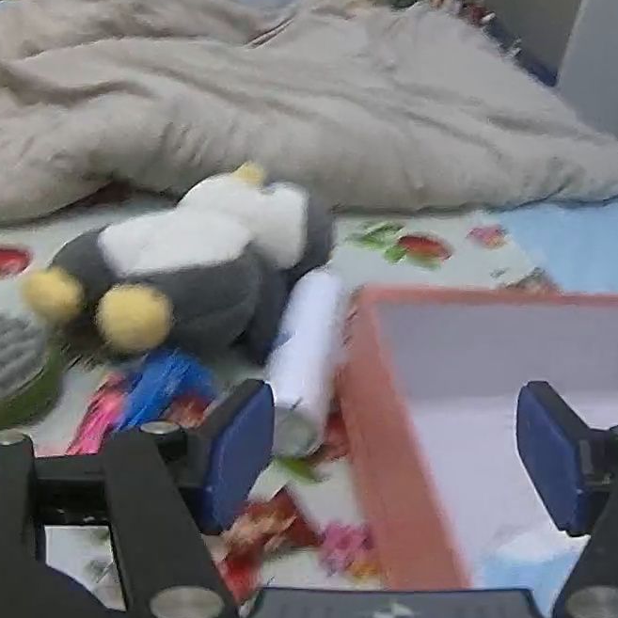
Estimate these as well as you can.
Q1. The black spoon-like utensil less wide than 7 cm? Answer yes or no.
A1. The camera can't see the black spoon-like utensil from here.

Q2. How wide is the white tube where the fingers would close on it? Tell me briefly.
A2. Around 5.5 cm, I'd say.

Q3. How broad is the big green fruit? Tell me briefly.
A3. I don't see the big green fruit anywhere in the frame.

